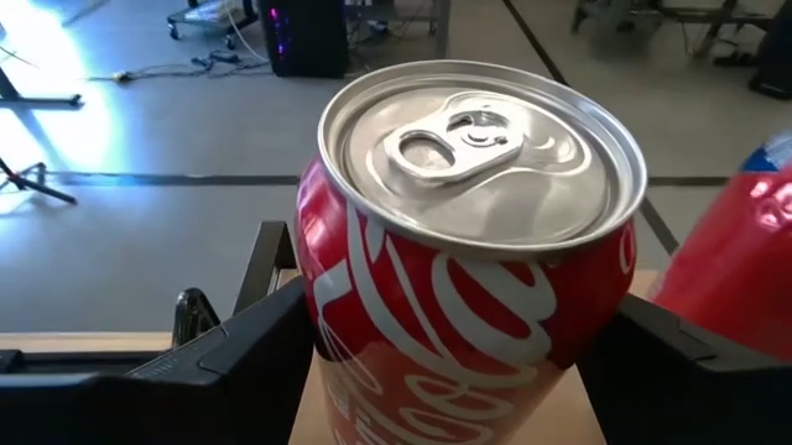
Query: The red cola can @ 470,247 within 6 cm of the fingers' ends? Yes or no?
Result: yes
